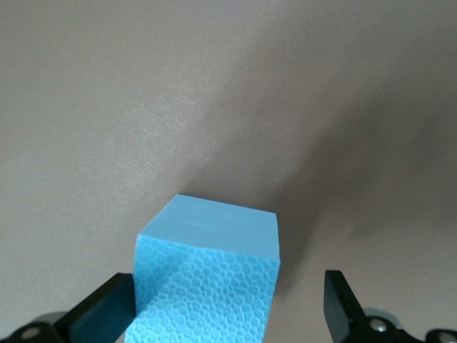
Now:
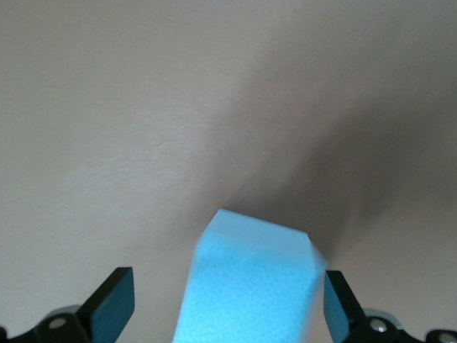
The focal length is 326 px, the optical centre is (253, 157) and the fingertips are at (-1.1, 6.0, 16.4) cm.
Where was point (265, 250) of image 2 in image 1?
[220, 236]
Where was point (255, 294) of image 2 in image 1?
[212, 287]
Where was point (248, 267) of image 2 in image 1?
[200, 257]
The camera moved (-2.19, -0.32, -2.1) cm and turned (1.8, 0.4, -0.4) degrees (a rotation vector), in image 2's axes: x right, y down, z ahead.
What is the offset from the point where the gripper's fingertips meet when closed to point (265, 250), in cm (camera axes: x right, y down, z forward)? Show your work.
In image 1: (220, 236)
Lens distortion: small
With the camera's turn undone = (220, 236) rotated by (-1.8, -0.4, 0.4) degrees = (217, 247)
Shift in x = 217 - 265 = -48 px
Pixels from centre = 217 - 253 = -36 px
Depth = (focal length * move right - pixels from centre * move ahead) / shift = (326 * (-2.19) - (-36) * (-2.1)) / (-48) = (-713.94 - 75.6) / (-48) = -789.54 / (-48) = 16.4 cm
Right of the camera = (x - centre x) * depth / focal length = (265 - 253) * 16.4 / 326 = 0.6 cm
Down from the camera = (y - centre y) * depth / focal length = (250 - 157) * 16.4 / 326 = 4.7 cm
From the fingertips = (right, down, depth) - fingertips = (0.6, 4.7, 16.4) - (-1.1, 6.0, 16.4) = (1.7, -1.3, 0.0) cm
Is that point where the fingertips would close? maybe
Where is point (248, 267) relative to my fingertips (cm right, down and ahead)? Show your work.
In image 1: (200, 257)
Lens distortion: small
With the camera's turn undone = (200, 257) rotated by (-1.8, -0.4, 0.4) degrees = (196, 268)
Shift in x = 196 - 248 = -52 px
Pixels from centre = 196 - 253 = -57 px
Depth = (focal length * move right - pixels from centre * move ahead) / shift = (326 * (-2.19) - (-57) * (-2.1)) / (-52) = (-713.94 - 119.7) / (-52) = -833.64 / (-52) = 16.0 cm
Right of the camera = (x - centre x) * depth / focal length = (248 - 253) * 16.0 / 326 = -0.2 cm
Down from the camera = (y - centre y) * depth / focal length = (267 - 157) * 16.0 / 326 = 5.4 cm
From the fingertips = (right, down, depth) - fingertips = (-0.2, 5.4, 16.0) - (-1.1, 6.0, 16.4) = (0.9, -0.6, -0.4) cm
Is that point where the fingertips would close? yes
